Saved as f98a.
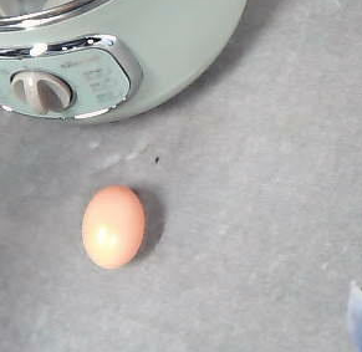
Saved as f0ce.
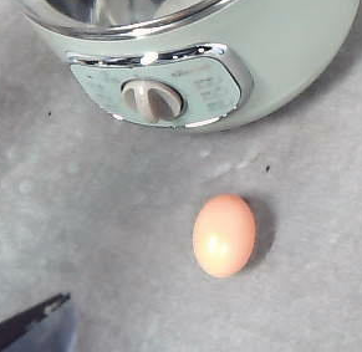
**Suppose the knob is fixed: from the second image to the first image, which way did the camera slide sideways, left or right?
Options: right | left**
right

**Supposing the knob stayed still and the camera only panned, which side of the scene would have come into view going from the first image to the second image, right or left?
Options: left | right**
left

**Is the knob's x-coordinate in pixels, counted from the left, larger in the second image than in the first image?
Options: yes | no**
yes

